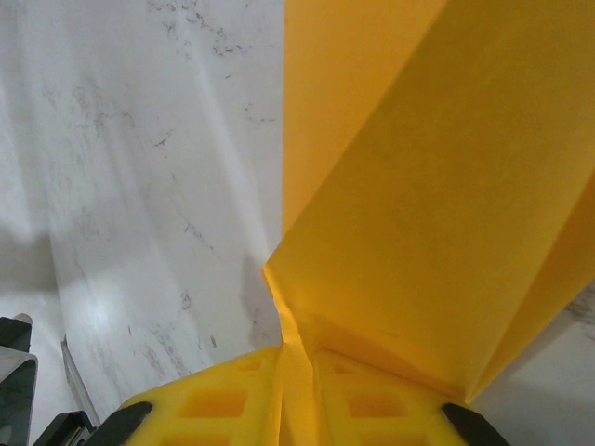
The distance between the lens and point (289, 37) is 87 mm.
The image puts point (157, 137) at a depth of 159 mm.
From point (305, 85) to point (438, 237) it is 45 mm.
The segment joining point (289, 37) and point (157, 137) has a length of 94 mm.
